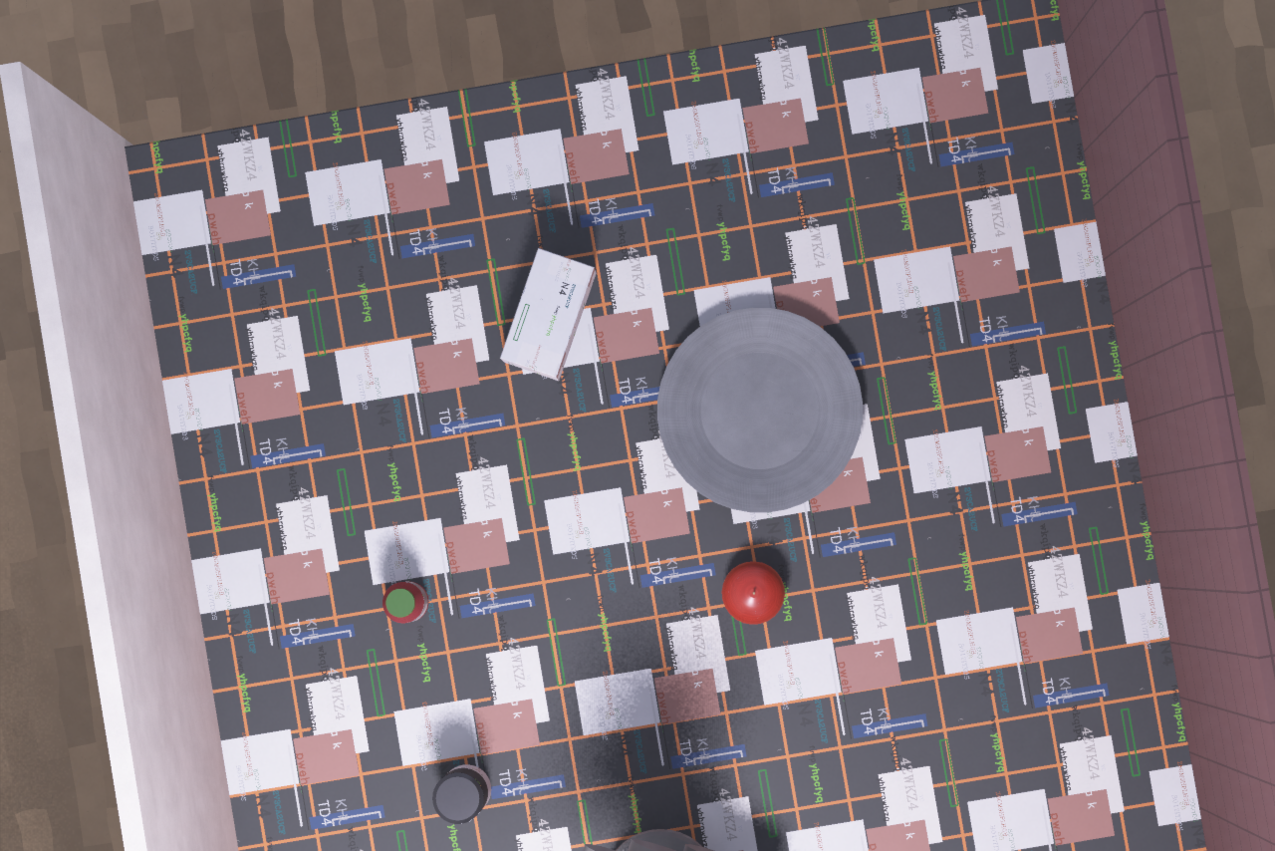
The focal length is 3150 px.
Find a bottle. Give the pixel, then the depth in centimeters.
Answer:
(405,602), 330.3 centimeters

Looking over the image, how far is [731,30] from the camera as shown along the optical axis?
4.156 meters

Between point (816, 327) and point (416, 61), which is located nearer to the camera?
point (816, 327)

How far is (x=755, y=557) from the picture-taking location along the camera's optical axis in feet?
11.147

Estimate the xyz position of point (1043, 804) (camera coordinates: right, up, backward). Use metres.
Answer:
(0.436, -0.407, -3.381)

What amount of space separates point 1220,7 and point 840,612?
1.197 m

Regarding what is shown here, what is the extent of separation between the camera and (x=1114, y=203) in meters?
3.256

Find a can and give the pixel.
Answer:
(461, 794)

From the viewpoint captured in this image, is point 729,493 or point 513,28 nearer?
point 729,493

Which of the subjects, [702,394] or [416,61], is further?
[416,61]

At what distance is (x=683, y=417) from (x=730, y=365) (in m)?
0.076

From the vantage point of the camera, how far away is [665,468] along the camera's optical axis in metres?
3.403

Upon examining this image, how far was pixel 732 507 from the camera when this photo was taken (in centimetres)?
337.7

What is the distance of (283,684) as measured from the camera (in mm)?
3401

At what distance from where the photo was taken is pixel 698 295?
3411 millimetres

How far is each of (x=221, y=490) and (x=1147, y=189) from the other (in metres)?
1.059

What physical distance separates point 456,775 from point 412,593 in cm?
20.1

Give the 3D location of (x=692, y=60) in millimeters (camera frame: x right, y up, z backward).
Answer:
(60, 397, -3421)

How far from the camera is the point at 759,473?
3.395 metres
